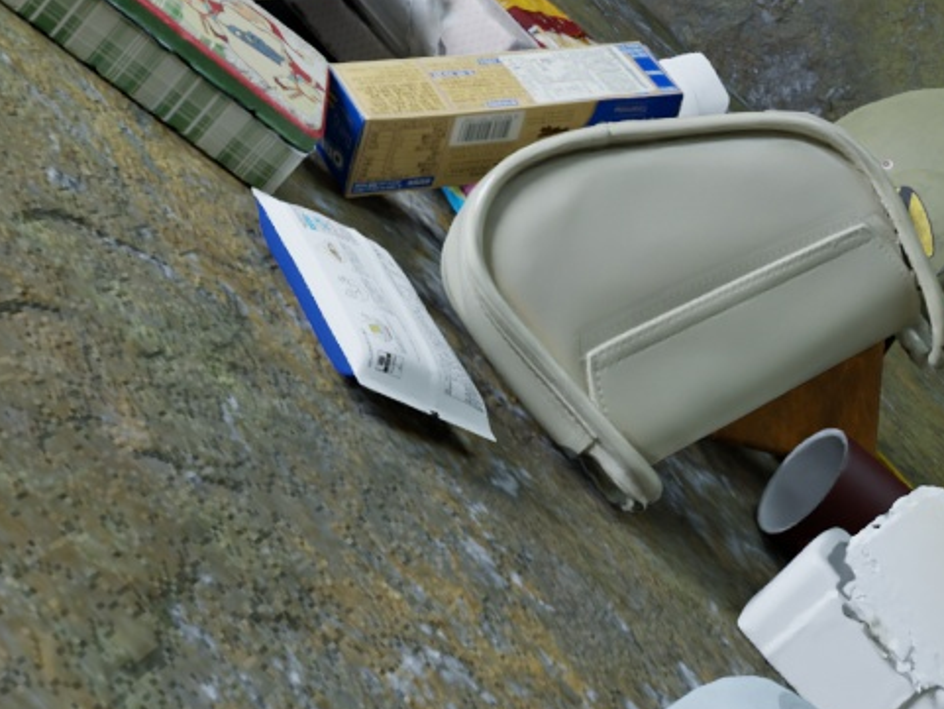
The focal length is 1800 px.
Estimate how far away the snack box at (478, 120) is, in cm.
100.1
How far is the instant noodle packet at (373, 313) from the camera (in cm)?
79.9
